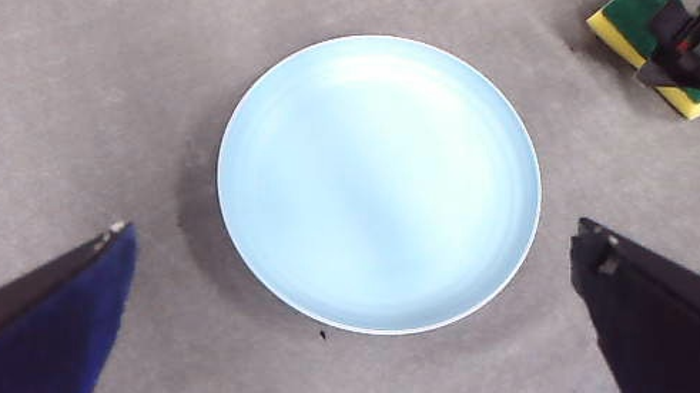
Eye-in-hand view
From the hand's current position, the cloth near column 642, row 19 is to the right.
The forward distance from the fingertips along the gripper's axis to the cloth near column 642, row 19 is 35.9 centimetres.
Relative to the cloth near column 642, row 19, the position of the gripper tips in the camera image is lower.
